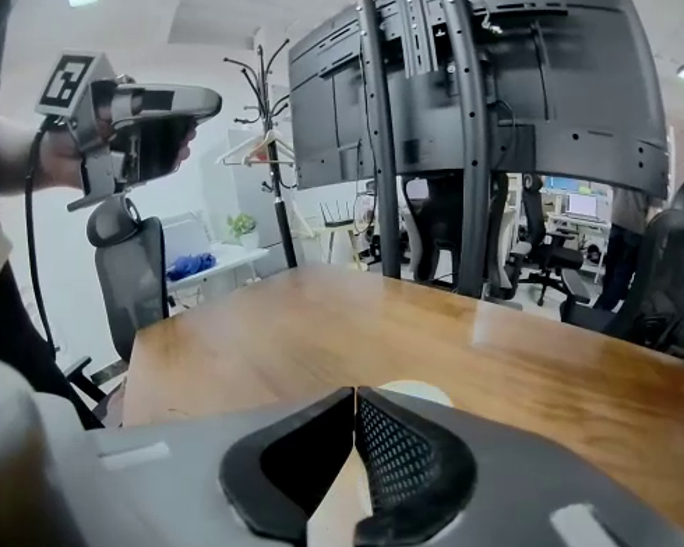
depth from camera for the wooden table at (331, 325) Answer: approx. 35.3 cm
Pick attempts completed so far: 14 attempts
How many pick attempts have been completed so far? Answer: 14 attempts
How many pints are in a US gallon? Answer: 8 pints
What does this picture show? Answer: It shows a gripper's view over a wooden table in an office, with a large screen seen from behind and a hand holding a device on the left.
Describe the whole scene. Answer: A wooden table stands in an office, with black gripper fingers in the foreground and the back of a large screen on a stand behind the table. On the left, a person's hand holds a device with a black and white square marker on it. Office chairs, a coat stand with hangers and a green plant can also be seen around the room.
